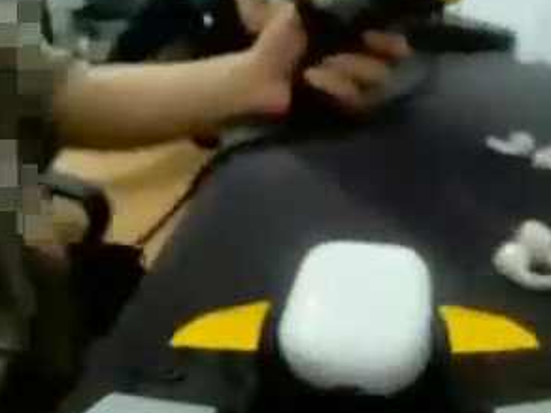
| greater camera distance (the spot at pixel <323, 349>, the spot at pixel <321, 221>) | spot at pixel <321, 221> |
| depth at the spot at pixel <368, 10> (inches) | 8.4 |
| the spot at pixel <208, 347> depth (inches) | 3.7 |
